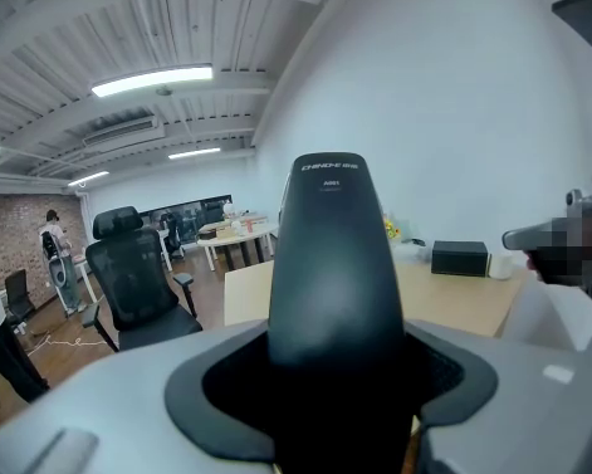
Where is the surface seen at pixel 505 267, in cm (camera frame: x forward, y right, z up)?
(37.9, 66.0, -10.5)

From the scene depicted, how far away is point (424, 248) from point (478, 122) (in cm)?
59.7

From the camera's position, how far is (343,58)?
1087 millimetres

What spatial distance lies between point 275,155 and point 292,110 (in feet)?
3.240

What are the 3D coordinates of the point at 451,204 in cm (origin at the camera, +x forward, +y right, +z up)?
(68.6, 71.2, 15.3)

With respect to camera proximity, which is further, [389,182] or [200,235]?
[200,235]

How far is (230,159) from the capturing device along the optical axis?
4.551 metres

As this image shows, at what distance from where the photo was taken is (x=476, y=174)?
54.1cm

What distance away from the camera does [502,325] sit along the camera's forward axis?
0.884 ft

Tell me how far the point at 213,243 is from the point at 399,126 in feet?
6.186

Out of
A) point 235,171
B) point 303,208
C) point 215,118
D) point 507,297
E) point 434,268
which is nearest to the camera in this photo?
point 303,208

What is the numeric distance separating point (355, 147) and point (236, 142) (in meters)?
4.194

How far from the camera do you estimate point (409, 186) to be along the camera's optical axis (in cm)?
90.1

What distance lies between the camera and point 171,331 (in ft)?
3.194

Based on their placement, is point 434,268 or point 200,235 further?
point 200,235

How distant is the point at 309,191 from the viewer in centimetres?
10.9

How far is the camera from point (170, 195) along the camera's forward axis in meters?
4.218

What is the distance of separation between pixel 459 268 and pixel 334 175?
683 millimetres

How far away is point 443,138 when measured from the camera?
64.4 centimetres

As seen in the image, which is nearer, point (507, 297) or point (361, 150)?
point (507, 297)

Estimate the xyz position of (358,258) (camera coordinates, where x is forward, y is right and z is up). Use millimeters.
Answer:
(86, 30, -10)

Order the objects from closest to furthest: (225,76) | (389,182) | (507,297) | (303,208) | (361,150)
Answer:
1. (303,208)
2. (507,297)
3. (389,182)
4. (361,150)
5. (225,76)

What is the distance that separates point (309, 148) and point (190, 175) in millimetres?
3575
